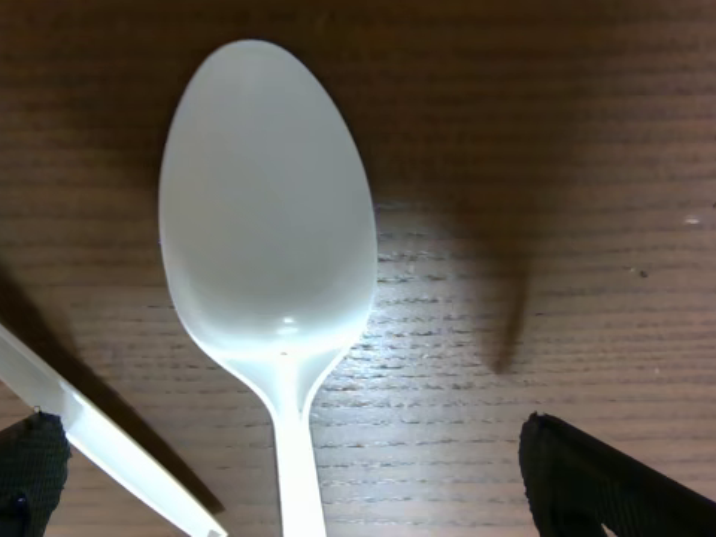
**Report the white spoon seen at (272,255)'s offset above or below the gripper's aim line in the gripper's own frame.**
Up 3.6 centimetres.

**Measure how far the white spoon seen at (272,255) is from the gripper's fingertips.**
3.7 centimetres.

